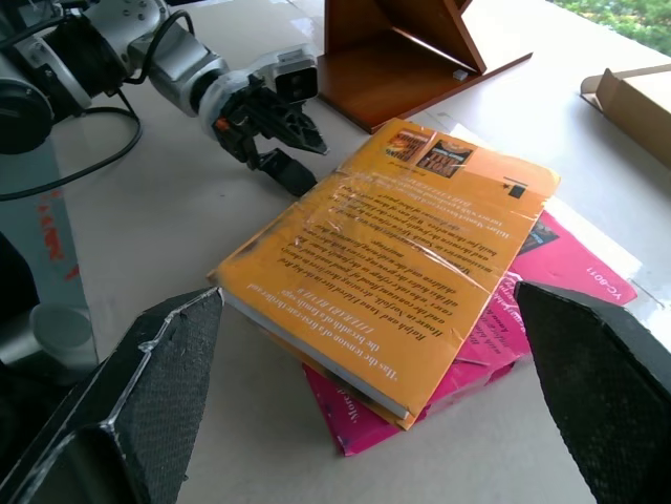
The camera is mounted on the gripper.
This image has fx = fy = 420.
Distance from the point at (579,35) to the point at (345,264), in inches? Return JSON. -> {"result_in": 21}
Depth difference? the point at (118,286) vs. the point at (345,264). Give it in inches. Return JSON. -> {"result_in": 2}
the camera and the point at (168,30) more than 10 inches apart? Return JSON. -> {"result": true}
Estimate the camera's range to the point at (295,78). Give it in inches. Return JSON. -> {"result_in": 14}
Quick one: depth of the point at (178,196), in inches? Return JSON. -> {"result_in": 15}
